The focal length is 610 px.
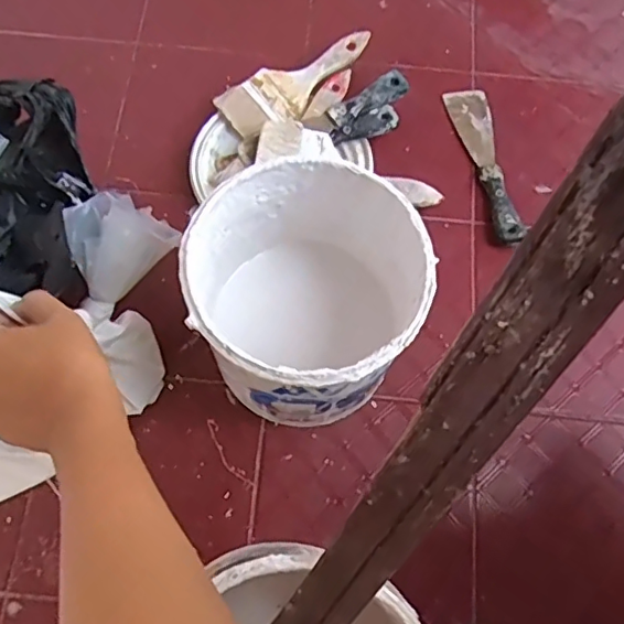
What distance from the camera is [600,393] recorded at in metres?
0.606

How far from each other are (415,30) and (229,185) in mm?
430

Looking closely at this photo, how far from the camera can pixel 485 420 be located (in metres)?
0.256

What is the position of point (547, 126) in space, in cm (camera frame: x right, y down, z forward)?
(27.4, -21.6, 71.5)

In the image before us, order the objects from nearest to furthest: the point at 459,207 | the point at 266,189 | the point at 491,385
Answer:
the point at 491,385
the point at 266,189
the point at 459,207

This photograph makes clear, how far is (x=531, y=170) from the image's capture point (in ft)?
2.265

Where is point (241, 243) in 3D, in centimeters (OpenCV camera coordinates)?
(-6.3, -6.2, 55.0)

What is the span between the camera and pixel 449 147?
0.697 m

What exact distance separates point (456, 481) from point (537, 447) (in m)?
0.354

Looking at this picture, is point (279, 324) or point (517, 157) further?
point (517, 157)

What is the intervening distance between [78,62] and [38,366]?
1.665 feet

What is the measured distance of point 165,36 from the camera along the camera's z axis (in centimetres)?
77.4

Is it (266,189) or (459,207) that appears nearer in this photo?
(266,189)

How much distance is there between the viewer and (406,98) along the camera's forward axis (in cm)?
68.8

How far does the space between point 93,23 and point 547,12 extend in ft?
1.893

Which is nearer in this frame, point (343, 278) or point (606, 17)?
point (343, 278)

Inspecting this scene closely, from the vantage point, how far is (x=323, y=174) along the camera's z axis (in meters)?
0.483

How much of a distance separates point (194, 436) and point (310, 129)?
1.103 feet

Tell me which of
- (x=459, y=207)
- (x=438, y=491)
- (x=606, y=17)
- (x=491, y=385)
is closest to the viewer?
(x=491, y=385)

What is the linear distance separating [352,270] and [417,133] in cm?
20.6

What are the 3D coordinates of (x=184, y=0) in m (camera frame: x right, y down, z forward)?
(-0.163, -0.399, 0.786)

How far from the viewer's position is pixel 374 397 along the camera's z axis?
1.949ft

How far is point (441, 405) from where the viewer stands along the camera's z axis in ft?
0.891
